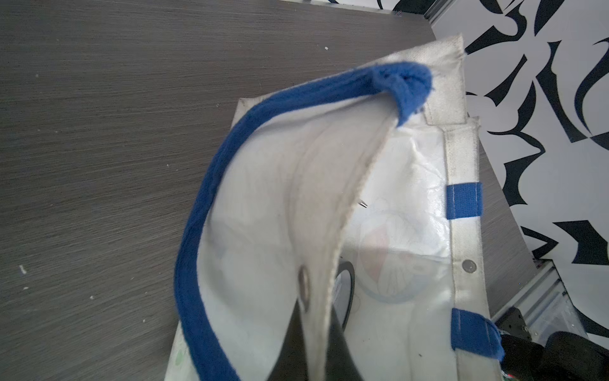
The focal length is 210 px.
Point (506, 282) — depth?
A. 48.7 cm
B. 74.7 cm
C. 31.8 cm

A

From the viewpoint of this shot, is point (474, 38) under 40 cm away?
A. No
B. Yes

A

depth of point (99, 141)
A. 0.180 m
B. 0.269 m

B

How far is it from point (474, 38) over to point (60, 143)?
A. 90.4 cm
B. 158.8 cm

A

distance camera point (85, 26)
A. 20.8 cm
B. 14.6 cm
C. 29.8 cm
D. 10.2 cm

C

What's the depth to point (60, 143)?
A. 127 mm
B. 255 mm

B

